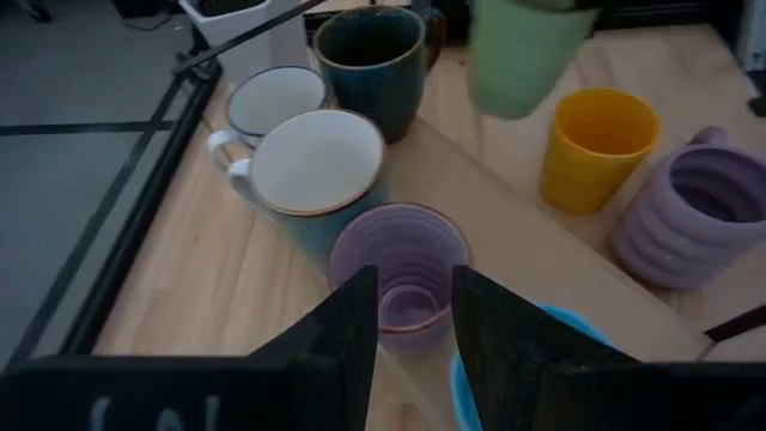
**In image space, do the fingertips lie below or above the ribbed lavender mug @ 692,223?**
Below.

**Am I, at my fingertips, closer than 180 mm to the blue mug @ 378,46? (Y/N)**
N.

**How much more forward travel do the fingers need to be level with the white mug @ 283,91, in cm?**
25.7

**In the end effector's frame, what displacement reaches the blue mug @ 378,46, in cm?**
left 1.8, then up 8.5, then forward 30.8

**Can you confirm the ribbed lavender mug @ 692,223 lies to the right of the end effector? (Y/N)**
Y.

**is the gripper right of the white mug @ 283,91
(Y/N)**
Y.

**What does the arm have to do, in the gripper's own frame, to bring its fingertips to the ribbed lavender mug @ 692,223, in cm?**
right 21.1, then down 4.2, then forward 16.4

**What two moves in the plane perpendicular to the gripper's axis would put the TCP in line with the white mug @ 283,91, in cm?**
left 10.0, then up 4.5

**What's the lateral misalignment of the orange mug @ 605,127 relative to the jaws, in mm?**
right 205

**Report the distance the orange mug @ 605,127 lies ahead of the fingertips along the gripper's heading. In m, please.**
0.293

